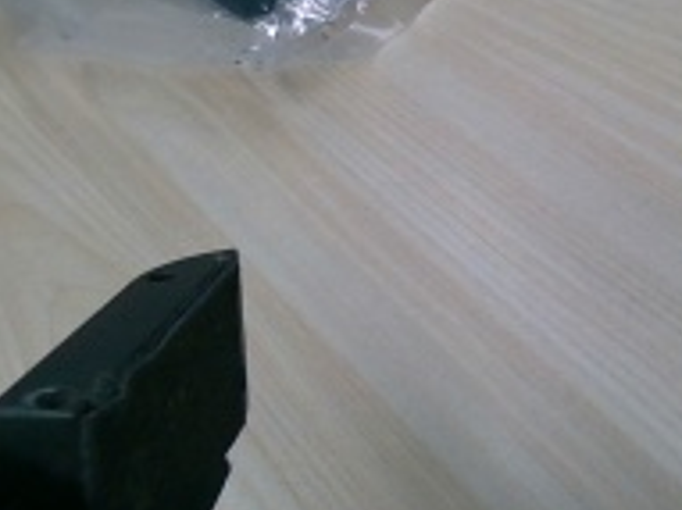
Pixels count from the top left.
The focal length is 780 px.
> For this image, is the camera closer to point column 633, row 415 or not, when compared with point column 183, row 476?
no
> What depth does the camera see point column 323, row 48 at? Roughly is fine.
Roughly 215 mm.
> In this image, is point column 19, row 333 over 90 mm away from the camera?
yes
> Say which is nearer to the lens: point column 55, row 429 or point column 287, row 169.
Pretty sure it's point column 55, row 429.
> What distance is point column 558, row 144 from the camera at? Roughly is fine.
Maybe 178 mm.
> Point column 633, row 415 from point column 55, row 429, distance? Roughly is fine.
Close to 106 mm.
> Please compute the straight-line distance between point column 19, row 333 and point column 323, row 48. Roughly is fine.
About 104 mm.
